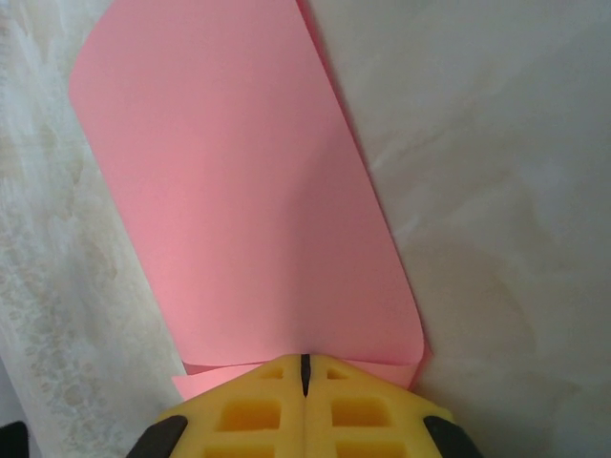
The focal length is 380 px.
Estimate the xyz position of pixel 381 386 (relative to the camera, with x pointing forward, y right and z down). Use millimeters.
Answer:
(73, 15, 30)

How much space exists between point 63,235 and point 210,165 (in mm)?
141

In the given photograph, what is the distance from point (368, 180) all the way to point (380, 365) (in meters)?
0.039

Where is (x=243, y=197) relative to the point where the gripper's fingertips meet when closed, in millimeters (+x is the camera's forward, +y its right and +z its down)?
(0, -16, -44)

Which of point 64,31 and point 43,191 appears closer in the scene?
point 64,31

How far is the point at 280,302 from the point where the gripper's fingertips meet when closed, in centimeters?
1.9

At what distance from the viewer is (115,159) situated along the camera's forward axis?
0.135 m

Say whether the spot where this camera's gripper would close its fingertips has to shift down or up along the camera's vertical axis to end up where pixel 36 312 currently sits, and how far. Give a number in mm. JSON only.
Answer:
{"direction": "down", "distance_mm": 26}

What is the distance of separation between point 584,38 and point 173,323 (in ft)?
0.449

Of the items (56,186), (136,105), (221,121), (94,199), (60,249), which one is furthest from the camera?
(60,249)

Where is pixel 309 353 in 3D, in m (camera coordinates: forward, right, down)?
(0.093, 0.001, 0.030)

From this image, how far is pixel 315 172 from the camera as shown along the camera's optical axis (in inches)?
3.04

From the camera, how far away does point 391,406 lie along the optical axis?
0.067 meters

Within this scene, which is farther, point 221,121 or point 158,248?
point 158,248

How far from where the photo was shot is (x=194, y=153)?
10.4 cm

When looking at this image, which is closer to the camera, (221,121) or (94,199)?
(221,121)

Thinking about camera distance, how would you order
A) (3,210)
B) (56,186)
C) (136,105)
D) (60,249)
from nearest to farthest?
(136,105) < (56,186) < (60,249) < (3,210)

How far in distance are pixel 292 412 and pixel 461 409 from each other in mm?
33

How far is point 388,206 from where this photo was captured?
70 mm

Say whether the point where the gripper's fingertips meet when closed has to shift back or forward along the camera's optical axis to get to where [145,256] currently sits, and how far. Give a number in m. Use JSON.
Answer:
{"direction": "forward", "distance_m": 0.045}

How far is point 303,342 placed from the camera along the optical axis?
93 mm

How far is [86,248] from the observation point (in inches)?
7.04

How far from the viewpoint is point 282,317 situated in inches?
3.77

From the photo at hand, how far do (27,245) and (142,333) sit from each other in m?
0.153

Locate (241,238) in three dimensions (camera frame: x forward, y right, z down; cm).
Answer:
(9.8, -1.7, 0.1)

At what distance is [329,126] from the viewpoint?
7.2cm

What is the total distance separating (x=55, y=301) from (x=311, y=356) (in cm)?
22.4
